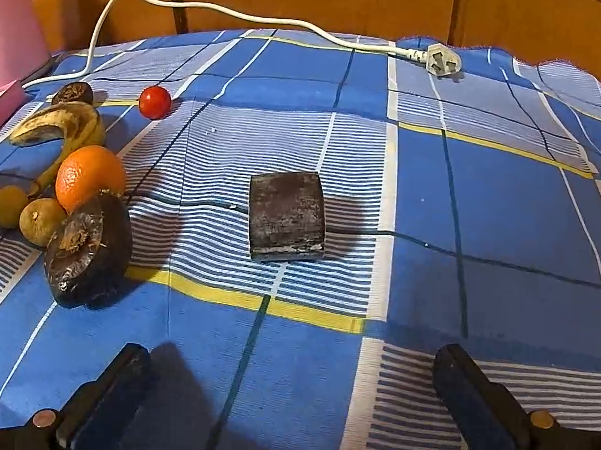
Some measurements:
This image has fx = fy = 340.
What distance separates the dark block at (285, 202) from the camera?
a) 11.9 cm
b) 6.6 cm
a
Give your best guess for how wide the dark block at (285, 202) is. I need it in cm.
2.6 cm
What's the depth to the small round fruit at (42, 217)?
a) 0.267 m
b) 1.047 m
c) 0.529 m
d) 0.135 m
d
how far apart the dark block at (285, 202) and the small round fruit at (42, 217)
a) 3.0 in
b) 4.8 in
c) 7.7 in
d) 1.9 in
b
